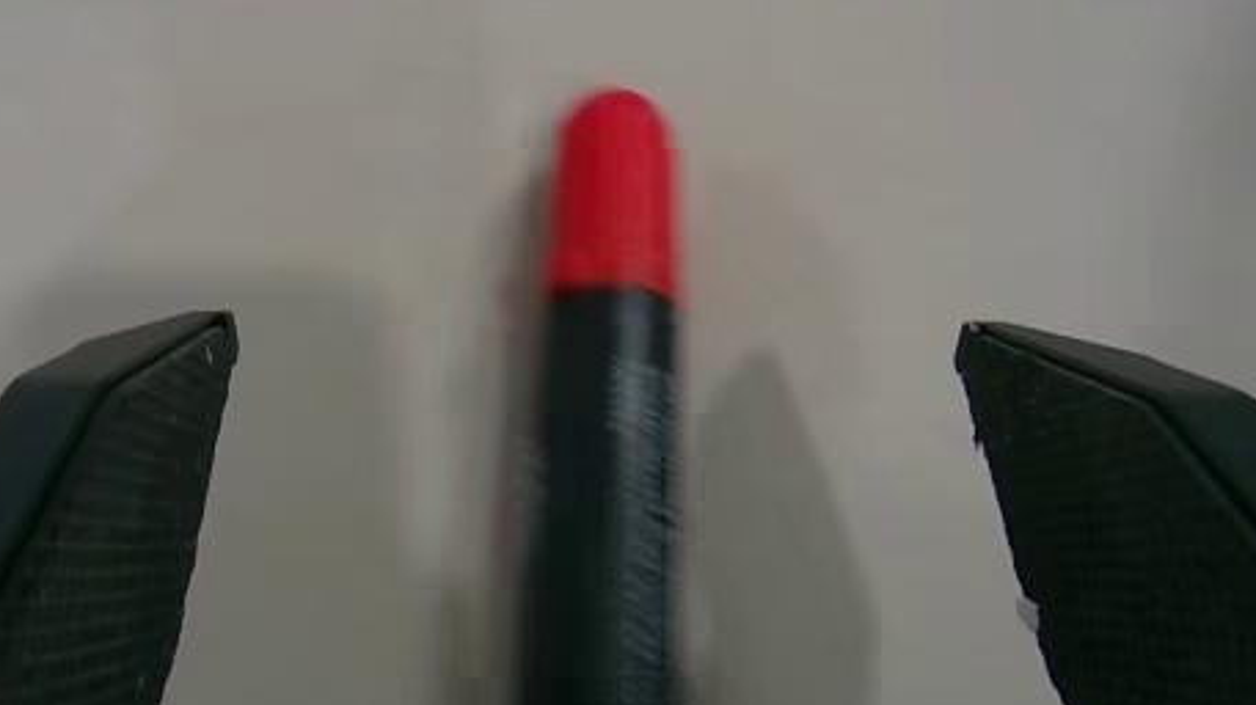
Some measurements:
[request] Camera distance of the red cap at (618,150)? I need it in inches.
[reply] 6.0 in.
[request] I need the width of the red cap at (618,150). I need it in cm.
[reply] 1.6 cm.
